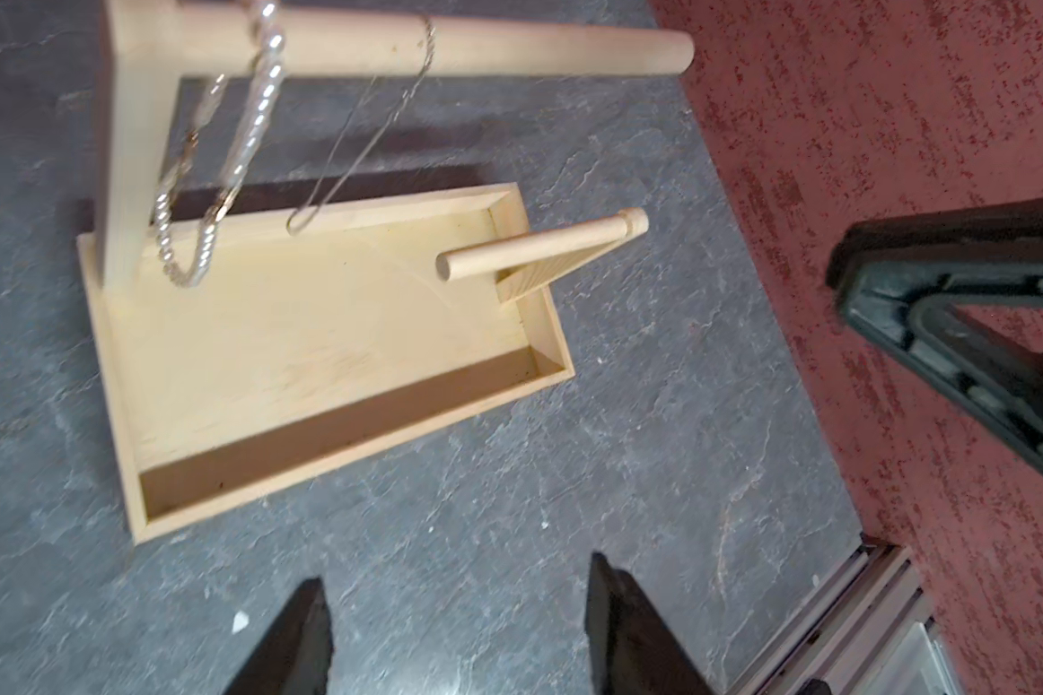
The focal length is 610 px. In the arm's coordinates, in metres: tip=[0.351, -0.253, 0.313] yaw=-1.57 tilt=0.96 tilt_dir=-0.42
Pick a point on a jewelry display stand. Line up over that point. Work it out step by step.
Jewelry display stand: pixel (354, 334)
Where the gripper would land: (193, 540)
Gap right in the image ≈ 0.086 m
Gap up in the image ≈ 0.121 m
Image right, in the arm's axes = (cos(yaw), sin(yaw)) = (cos(-1.57), sin(-1.57)) = (0.001, -1.000)
Image up, in the arm's axes = (-sin(yaw), cos(yaw)) = (1.000, 0.001)
Move = gap right × image right + gap up × image up = 0.086 × (0.001, -1.000) + 0.121 × (1.000, 0.001) = (0.121, -0.086) m
Target = tip + move = (0.351, -0.253) + (0.121, -0.086) = (0.472, -0.339) m
Length of the move = √(0.121² + (-0.086)²) = 0.148 m
Lined up to begin with (within 0.02 m)? 0.148 ≥ 0.02, so no
